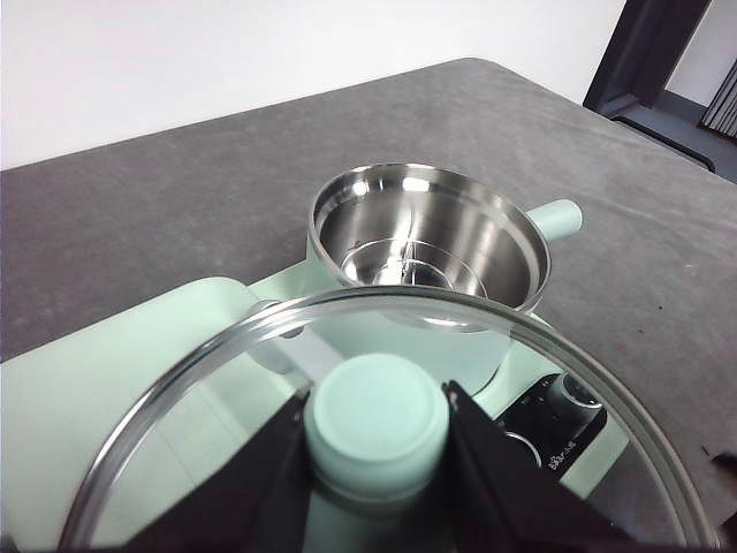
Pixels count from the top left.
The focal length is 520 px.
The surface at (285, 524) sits 84 mm from the camera.
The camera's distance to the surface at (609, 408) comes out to 158 mm.
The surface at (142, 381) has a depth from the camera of 291 mm.
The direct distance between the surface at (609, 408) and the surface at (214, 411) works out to 198 mm.
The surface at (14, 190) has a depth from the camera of 513 mm.
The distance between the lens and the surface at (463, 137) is 746 mm.
